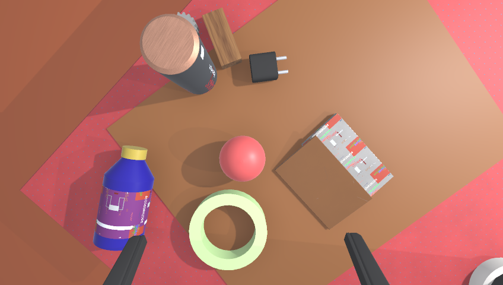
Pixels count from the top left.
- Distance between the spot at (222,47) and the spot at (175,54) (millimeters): 126
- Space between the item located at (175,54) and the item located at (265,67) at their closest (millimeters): 48
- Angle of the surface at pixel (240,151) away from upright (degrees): 65
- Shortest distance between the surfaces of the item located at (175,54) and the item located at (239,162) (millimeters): 73
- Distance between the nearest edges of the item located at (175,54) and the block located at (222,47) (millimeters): 9
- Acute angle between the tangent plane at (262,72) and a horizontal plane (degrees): 2
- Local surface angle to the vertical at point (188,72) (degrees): 1
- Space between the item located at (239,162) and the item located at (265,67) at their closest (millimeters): 75
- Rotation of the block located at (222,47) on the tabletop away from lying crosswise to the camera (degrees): 69
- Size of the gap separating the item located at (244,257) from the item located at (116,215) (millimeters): 58
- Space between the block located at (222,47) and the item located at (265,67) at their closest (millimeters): 11
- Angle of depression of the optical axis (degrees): 87
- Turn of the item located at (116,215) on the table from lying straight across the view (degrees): 79
